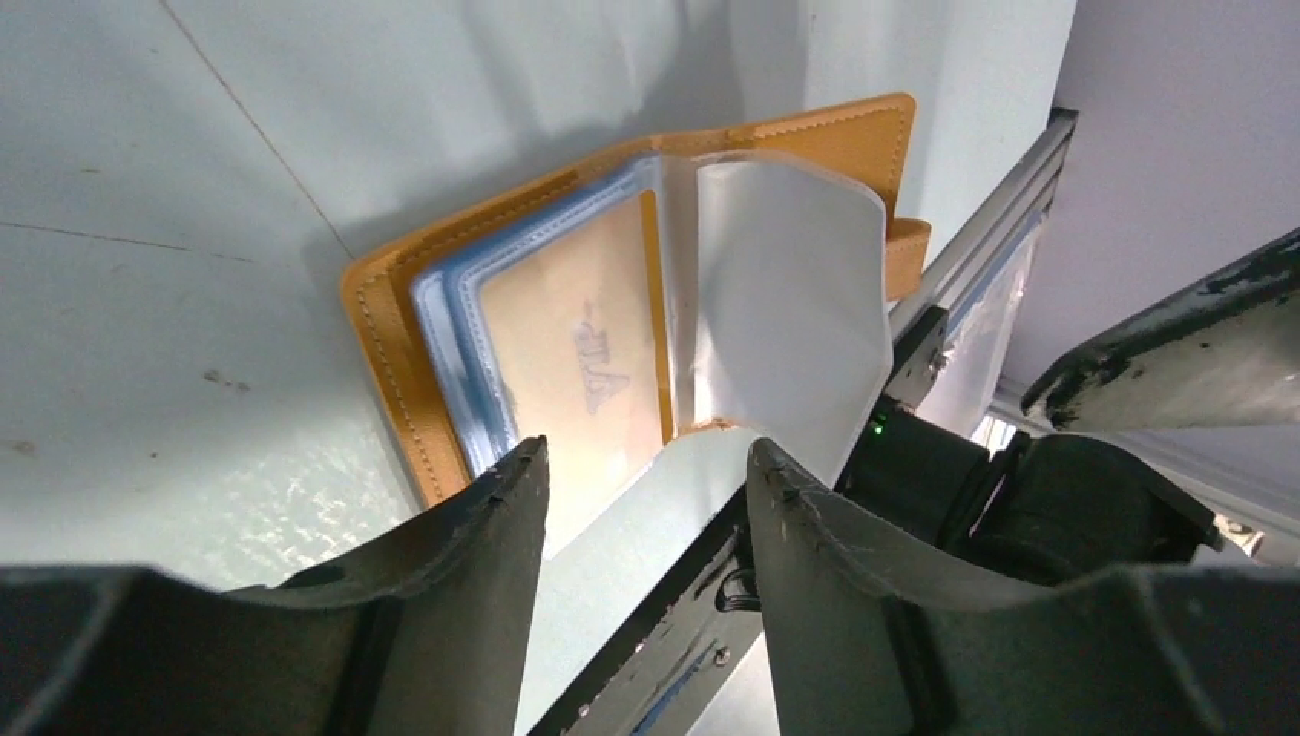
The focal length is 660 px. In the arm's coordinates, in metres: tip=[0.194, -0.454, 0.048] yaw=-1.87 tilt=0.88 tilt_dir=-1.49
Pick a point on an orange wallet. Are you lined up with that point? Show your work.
Orange wallet: pixel (851, 137)
Where the gripper would land, going straight down: (569, 407)
Gap right in the picture ≈ 0.088 m
Gap up in the picture ≈ 0.052 m
Picture right, in the arm's axes = (cos(yaw), sin(yaw)) = (cos(-1.87), sin(-1.87)) = (-0.295, -0.956)
Picture up, in the arm's axes = (-sin(yaw), cos(yaw)) = (0.956, -0.295)
Move = gap right · picture right + gap up · picture up = 0.088 · (-0.295, -0.956) + 0.052 · (0.956, -0.295) = (0.024, -0.099) m
Target = tip + move = (0.194, -0.454) + (0.024, -0.099) = (0.218, -0.553) m
Distance to move = √(0.024² + (-0.099)²) = 0.102 m
Lined up (within 0.02 m)? 0.102 ≥ 0.02, so no
